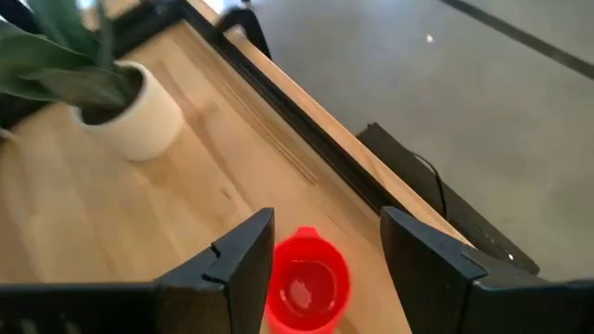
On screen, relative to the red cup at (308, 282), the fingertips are higher.
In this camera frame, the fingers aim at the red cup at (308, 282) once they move down.
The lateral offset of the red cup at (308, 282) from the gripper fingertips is 0.6 centimetres to the left.
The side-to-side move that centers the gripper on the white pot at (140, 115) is 19.0 centimetres to the left.
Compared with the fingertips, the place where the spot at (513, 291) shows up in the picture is lower.
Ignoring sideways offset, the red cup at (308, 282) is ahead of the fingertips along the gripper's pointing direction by 12.8 centimetres.
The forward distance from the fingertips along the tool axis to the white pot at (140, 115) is 23.2 centimetres.
